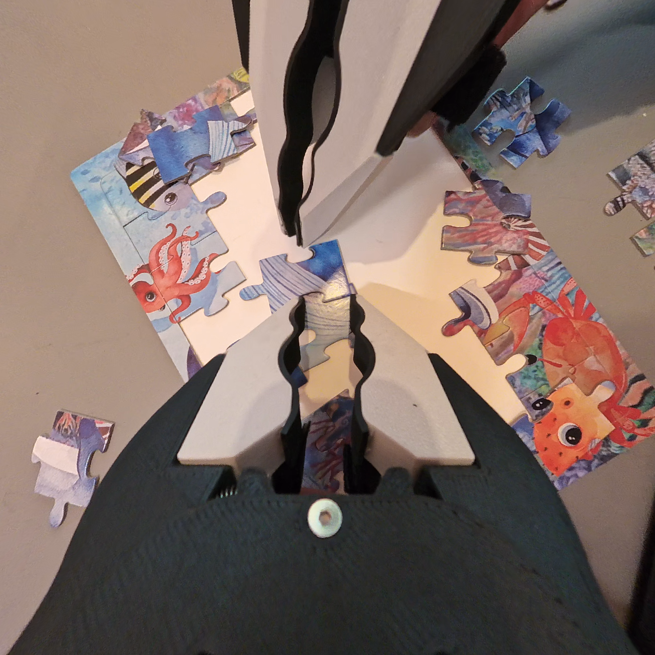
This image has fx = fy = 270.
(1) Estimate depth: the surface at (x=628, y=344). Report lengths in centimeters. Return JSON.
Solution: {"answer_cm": 14.9}
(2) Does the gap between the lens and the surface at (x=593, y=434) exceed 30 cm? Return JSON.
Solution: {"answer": false}
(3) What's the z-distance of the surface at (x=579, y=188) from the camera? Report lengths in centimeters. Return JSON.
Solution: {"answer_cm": 15.7}
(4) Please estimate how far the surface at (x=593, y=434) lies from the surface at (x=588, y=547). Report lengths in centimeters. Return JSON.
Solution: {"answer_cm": 5.8}
